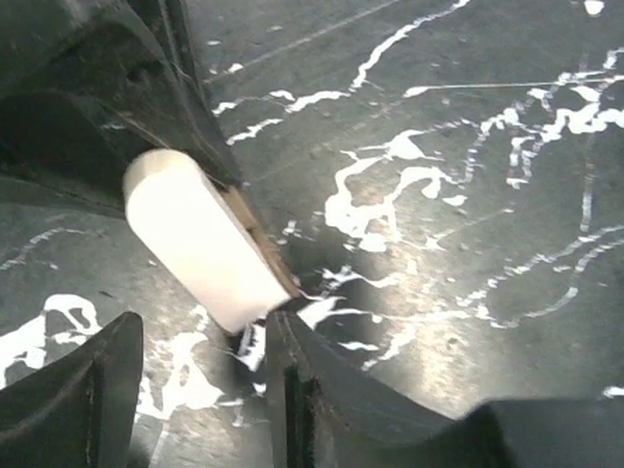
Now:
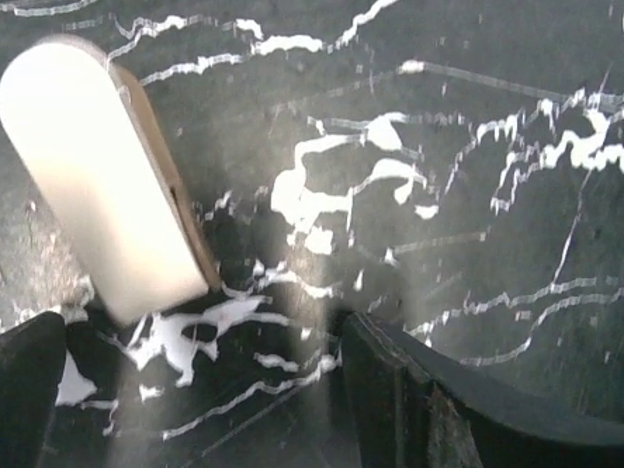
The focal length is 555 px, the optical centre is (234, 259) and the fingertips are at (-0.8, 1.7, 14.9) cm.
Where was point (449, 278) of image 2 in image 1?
[488, 251]
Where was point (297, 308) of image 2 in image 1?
[366, 300]
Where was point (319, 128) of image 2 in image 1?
[352, 156]
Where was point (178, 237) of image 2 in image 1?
[259, 263]
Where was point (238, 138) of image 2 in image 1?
[291, 178]
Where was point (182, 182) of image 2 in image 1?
[256, 220]
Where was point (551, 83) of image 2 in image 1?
[537, 74]
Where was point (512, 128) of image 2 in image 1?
[511, 117]
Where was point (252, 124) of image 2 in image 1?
[300, 165]
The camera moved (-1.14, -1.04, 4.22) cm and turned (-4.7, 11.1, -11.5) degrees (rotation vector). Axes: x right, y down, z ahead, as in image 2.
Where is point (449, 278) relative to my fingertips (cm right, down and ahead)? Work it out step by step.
In image 1: (488, 251)
Lens distortion: small
With the camera's turn undone = (488, 251) rotated by (4.7, -11.1, 11.5) degrees = (369, 245)
Shift in x = 369 - 449 = -80 px
Pixels from centre = 369 - 234 = 135 px
Depth = (focal length * move right - pixels from centre * move ahead) / shift = (555 * (-1.14) - 135 * 4.22) / (-80) = (-632.7 - 569.7) / (-80) = -1202.4 / (-80) = 15.0 cm
Right of the camera = (x - centre x) * depth / focal length = (449 - 234) * 15.0 / 555 = 5.8 cm
Down from the camera = (y - centre y) * depth / focal length = (278 - 259) * 15.0 / 555 = 0.5 cm
From the fingertips = (right, down, depth) - fingertips = (5.8, 0.5, 15.0) - (-0.8, 1.7, 14.9) = (6.6, -1.2, 0.1) cm
Between the fingers? no
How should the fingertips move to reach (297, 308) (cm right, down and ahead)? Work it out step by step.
In image 1: (366, 300)
Lens distortion: small
With the camera's turn undone = (366, 300) rotated by (4.7, -11.1, 11.5) degrees = (250, 268)
Shift in x = 250 - 297 = -47 px
Pixels from centre = 250 - 234 = 16 px
Depth = (focal length * move right - pixels from centre * move ahead) / shift = (555 * (-1.14) - 16 * 4.22) / (-47) = (-632.7 - 67.52) / (-47) = -700.22 / (-47) = 14.9 cm
Right of the camera = (x - centre x) * depth / focal length = (297 - 234) * 14.9 / 555 = 1.7 cm
Down from the camera = (y - centre y) * depth / focal length = (308 - 259) * 14.9 / 555 = 1.3 cm
From the fingertips = (right, down, depth) - fingertips = (1.7, 1.3, 14.9) - (-0.8, 1.7, 14.9) = (2.5, -0.4, 0.0) cm
Between the fingers? maybe
